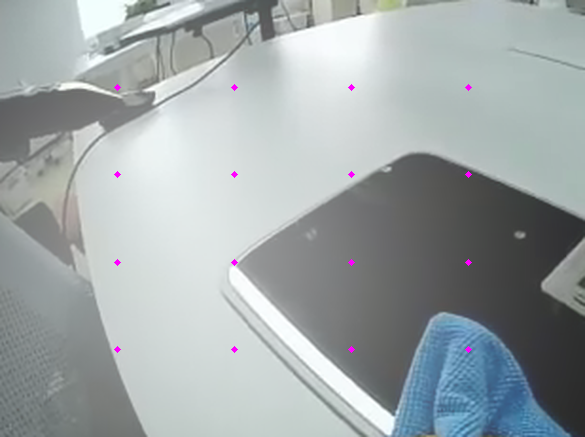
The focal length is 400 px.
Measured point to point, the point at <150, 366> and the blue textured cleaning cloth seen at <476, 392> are 0.153 m apart.
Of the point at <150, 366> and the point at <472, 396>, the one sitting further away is the point at <150, 366>.
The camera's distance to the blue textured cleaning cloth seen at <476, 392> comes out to 0.098 m.
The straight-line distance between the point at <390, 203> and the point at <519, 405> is 0.146 m.
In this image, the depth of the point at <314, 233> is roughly 0.221 m.
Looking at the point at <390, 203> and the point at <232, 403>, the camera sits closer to the point at <232, 403>.
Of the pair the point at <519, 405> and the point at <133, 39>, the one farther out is the point at <133, 39>.
